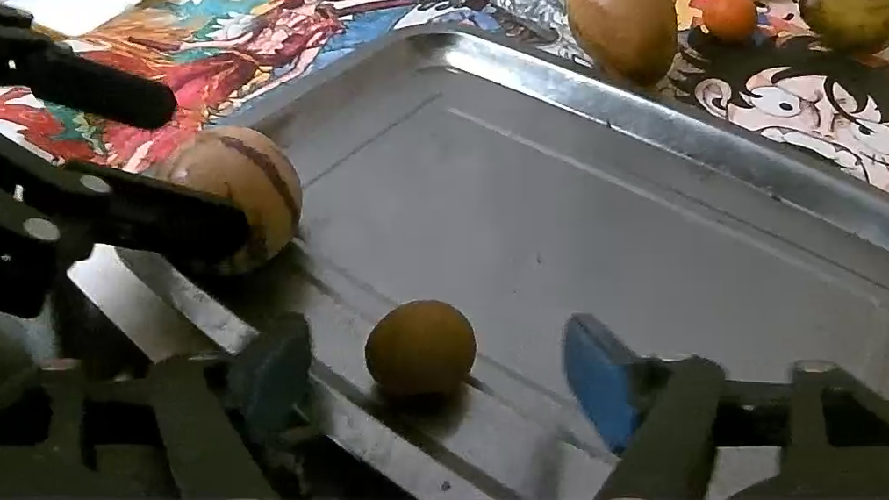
### Is the small brown fruit more than 1 cm in width?
yes

### Measure the straight-line distance from the small brown fruit at (419, 349) to the cloth at (859, 118).
~26.6 cm

